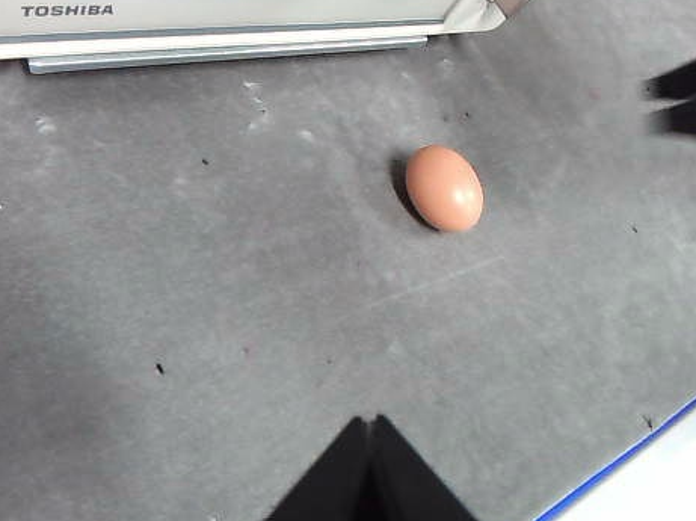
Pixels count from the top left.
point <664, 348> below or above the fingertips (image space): Above.
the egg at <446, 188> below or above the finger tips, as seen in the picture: Above.
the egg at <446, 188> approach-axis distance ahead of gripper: 312 mm.
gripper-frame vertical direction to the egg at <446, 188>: Down.
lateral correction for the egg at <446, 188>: Right by 46 mm.
